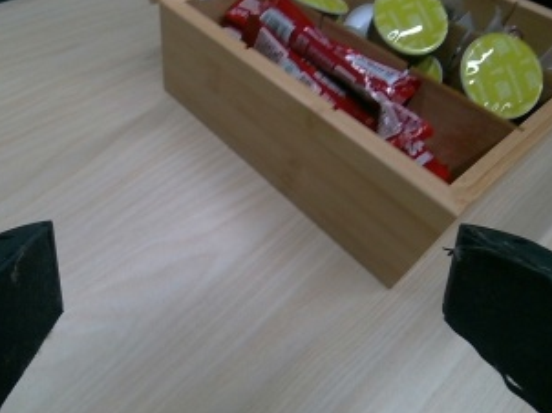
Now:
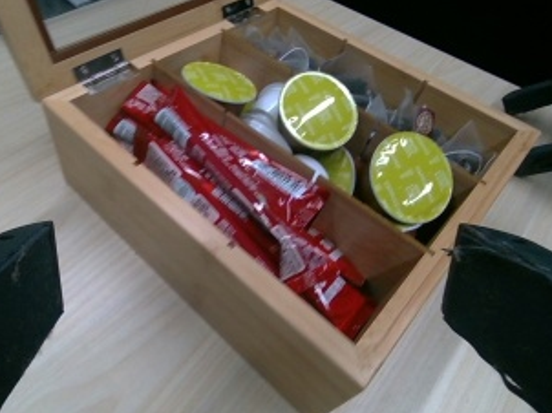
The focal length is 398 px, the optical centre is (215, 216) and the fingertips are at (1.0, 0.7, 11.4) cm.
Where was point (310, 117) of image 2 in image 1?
[402, 24]
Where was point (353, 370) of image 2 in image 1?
[448, 202]
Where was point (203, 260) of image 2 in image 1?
[306, 125]
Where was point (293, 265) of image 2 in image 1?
[390, 129]
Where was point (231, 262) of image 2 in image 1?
[335, 120]
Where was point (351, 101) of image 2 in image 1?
[443, 12]
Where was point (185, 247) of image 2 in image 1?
[289, 116]
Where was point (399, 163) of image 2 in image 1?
[490, 60]
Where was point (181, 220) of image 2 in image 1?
[289, 89]
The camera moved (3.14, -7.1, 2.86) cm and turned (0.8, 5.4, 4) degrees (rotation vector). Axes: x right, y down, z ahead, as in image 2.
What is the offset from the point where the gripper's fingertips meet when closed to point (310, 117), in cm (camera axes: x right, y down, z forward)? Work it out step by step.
Same point in image 1: (402, 24)
Lens distortion: small
Corrected for the turn = (402, 24) rotated by (-0.8, -5.4, -4) degrees = (344, 27)
Parallax in y = 27 − 117 = -90 px
Pixels from centre = 27 − 216 = -189 px
Depth = (focal length × move down − pixels from centre × move ahead) / parallax = (398 × (-7.1) − (-189) × 2.86) / (-90) = (-2825.8 − (-540.54)) / (-90) = -2285.26 / (-90) = 25.4 cm
Right of the camera = (x − centre x) × depth / focal length = (310 − 215) × 25.4 / 398 = 6.1 cm
Down from the camera = (y − centre y) × depth / focal length = (117 − 216) × 25.4 / 398 = -6.3 cm
Offset = (right, down, depth) − fingertips = (6.1, -6.3, 25.4) − (1.0, 0.7, 11.4) = (5.1, -7.0, 14.0) cm
Between the fingers? no
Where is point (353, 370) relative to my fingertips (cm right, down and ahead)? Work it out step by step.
Same point in image 1: (448, 202)
Lens distortion: small
Corrected for the turn = (448, 202) rotated by (-0.8, -5.4, -4) degrees = (399, 194)
Parallax in y = 194 − 370 = -176 px
Pixels from centre = 194 − 216 = -22 px
Depth = (focal length × move down − pixels from centre × move ahead) / parallax = (398 × (-7.1) − (-22) × 2.86) / (-176) = (-2825.8 − (-62.92)) / (-176) = -2762.88 / (-176) = 15.7 cm
Right of the camera = (x − centre x) × depth / focal length = (353 − 215) × 15.7 / 398 = 5.4 cm
Down from the camera = (y − centre y) × depth / focal length = (370 − 216) × 15.7 / 398 = 6.1 cm
Offset = (right, down, depth) − fingertips = (5.4, 6.1, 15.7) − (1.0, 0.7, 11.4) = (4.4, 5.4, 4.3) cm
Between the fingers? no
